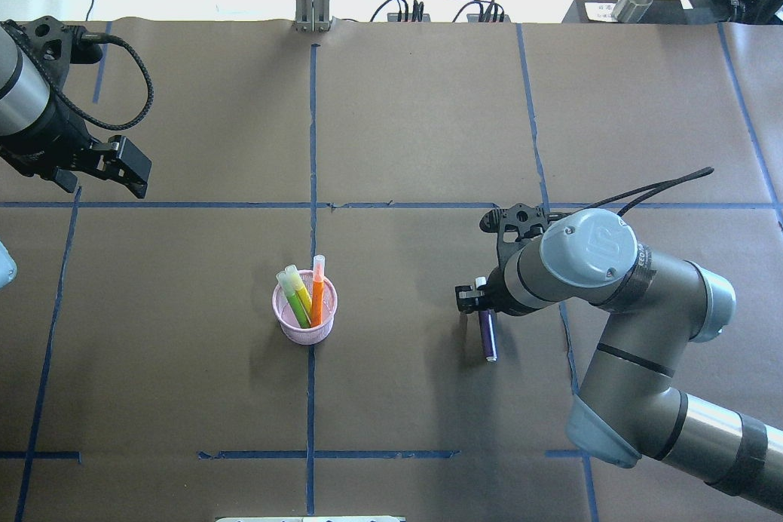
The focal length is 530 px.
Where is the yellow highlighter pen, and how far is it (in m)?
(298, 281), 0.750 m
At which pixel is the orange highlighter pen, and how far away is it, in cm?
(317, 277), 74.0 cm
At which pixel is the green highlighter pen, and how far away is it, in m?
(285, 284), 0.742 m
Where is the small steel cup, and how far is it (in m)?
(626, 9), 1.075 m
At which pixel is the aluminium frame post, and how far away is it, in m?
(312, 13), 0.992 m
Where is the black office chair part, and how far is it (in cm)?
(738, 9), 117.0 cm
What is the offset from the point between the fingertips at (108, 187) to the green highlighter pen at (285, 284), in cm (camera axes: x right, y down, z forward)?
20.8, 12.0, 10.4
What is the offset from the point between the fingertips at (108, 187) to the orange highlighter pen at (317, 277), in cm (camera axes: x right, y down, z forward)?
25.3, 11.0, 10.1
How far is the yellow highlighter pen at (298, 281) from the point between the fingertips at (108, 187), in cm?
27.7
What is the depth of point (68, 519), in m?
0.72
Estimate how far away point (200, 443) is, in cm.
76.2
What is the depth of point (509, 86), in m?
0.99
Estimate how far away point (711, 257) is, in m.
0.86
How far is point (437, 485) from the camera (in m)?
0.74
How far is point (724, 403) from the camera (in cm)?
78.9
